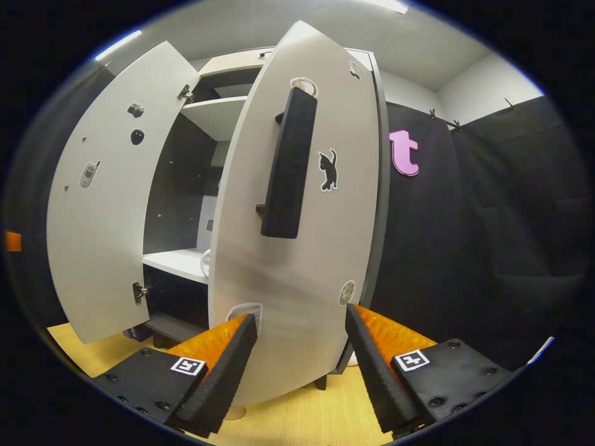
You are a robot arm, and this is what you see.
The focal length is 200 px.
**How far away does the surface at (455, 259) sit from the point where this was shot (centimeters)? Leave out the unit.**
76.2

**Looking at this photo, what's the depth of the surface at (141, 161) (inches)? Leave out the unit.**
11.7

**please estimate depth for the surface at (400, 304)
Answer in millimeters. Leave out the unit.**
770

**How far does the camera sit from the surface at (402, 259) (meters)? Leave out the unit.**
0.782

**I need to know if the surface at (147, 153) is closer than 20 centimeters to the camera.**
nope

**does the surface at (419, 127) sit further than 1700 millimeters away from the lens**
nope

